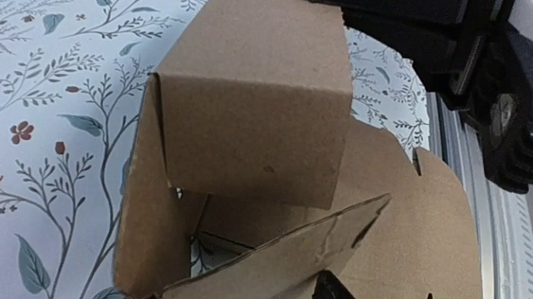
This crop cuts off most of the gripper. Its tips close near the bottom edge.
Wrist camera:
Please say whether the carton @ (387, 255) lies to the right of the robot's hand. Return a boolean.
True
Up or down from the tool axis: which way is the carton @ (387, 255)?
For pointing at the carton @ (387, 255), the required vertical shift in gripper coordinates is down.
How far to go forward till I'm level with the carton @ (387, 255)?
Moving straight along its axis, the tool tip reaches the level of the carton @ (387, 255) after 2.7 inches.
